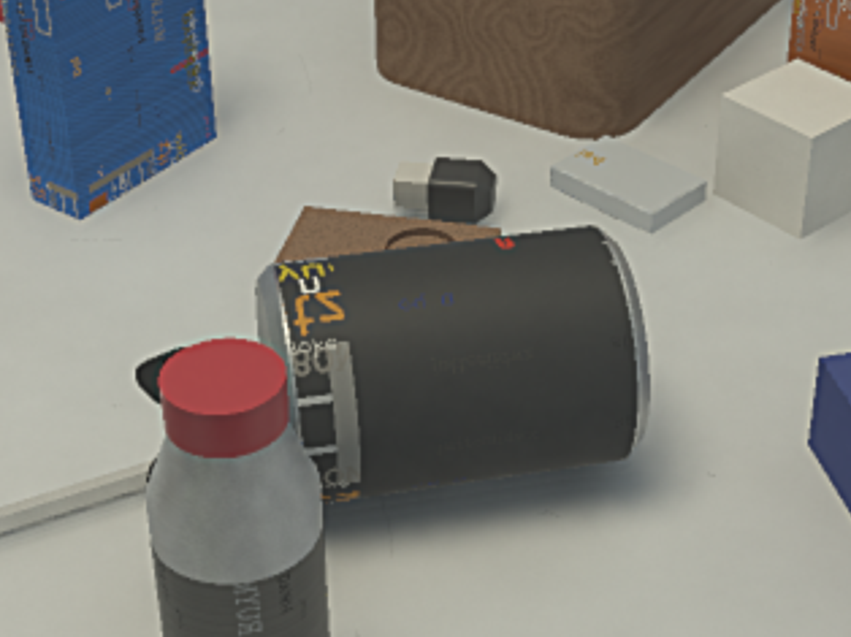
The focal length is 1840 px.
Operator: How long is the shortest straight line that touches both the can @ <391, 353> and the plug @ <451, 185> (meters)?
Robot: 0.095 m
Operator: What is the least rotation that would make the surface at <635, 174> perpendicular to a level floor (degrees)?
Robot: 90°
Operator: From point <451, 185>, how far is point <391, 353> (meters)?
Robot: 0.174 m
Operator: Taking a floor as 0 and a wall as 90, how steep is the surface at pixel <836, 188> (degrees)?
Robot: 90°
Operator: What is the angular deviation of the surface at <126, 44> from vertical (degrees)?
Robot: 0°
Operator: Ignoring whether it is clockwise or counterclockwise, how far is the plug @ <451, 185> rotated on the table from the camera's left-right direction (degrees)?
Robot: 10°
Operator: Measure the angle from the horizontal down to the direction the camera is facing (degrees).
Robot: 36°
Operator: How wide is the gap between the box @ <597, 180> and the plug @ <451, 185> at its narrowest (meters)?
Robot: 0.025 m
